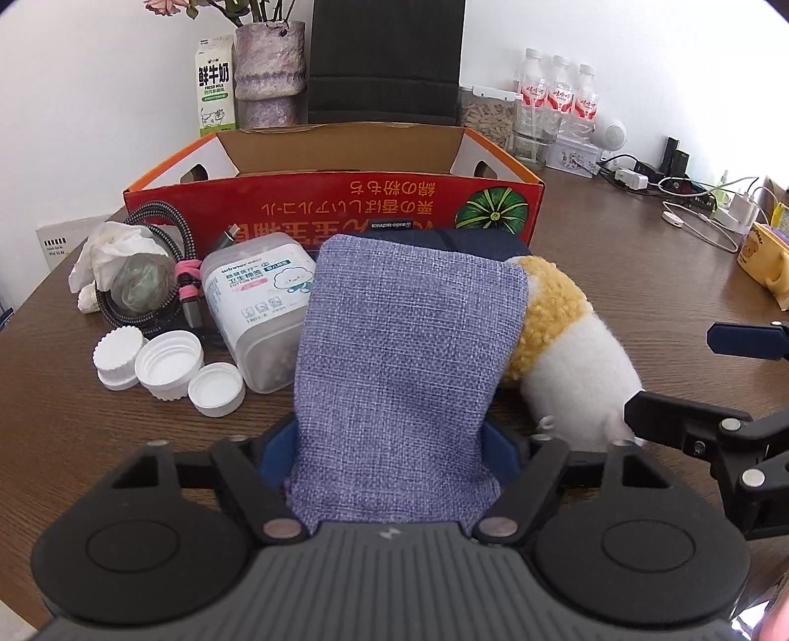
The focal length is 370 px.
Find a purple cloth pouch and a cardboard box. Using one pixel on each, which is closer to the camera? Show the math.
Purple cloth pouch: pixel (409, 337), depth: about 15.0 cm
Cardboard box: pixel (313, 183), depth: about 23.3 cm
Compare the depths: 15.0 < 23.3
Closer to the camera: purple cloth pouch
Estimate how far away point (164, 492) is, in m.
0.061
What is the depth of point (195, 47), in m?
0.514
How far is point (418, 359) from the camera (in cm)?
14.8
